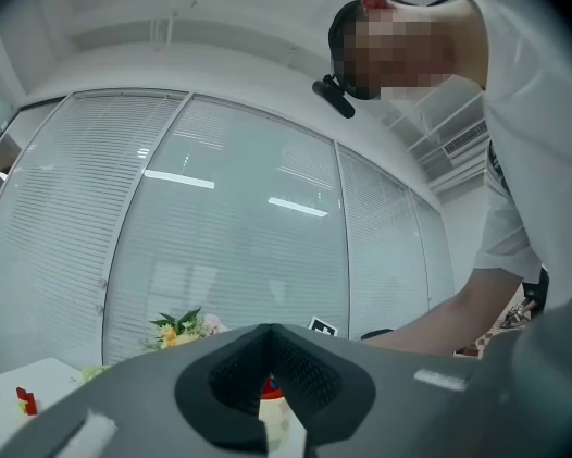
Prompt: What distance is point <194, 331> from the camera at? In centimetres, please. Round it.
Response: 34

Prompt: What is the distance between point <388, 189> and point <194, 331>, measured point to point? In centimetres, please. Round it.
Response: 168

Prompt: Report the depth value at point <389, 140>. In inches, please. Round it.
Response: 74

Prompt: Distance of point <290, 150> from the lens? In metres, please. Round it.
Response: 0.99

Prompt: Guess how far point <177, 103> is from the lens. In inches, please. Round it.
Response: 30

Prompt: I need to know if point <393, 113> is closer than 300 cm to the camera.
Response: Yes.

